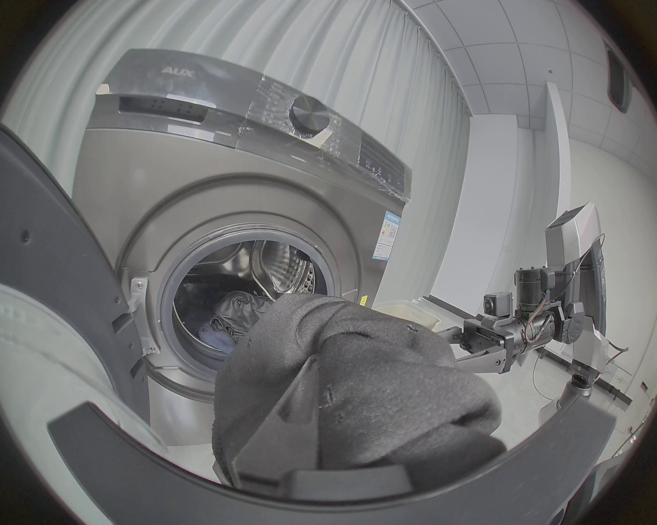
<question>Need depth of the spot at pixel (414, 231) from the camera.
[A] 75.2 cm
[B] 148.3 cm</question>
<answer>[B]</answer>
<question>How far do you reckon the spot at pixel (354, 152) is from the spot at pixel (344, 158)?
[A] 2.9 cm
[B] 1.8 cm
[C] 1.2 cm
[D] 4.6 cm</question>
<answer>[A]</answer>
<question>Tell me how much more distant the spot at pixel (354, 152) is than the spot at pixel (168, 226).
[A] 9.8 cm
[B] 21.3 cm</question>
<answer>[A]</answer>
<question>From the camera, how far is the spot at pixel (416, 267)?
[A] 174.0 cm
[B] 375.6 cm
[C] 810.9 cm
[D] 80.6 cm</question>
<answer>[A]</answer>
<question>Estimate the true distance between the spot at pixel (416, 267) and the spot at pixel (400, 298).
[A] 36.7 cm
[B] 21.1 cm</question>
<answer>[A]</answer>
<question>Is the camera closer to the spot at pixel (272, 273) than to the spot at pixel (344, 158)?
[A] No
[B] Yes</question>
<answer>[A]</answer>
<question>Measure the straight-line distance from the spot at pixel (414, 231) to the spot at pixel (272, 273).
[A] 133.5 cm
[B] 64.4 cm
[C] 31.1 cm
[D] 276.7 cm</question>
<answer>[A]</answer>
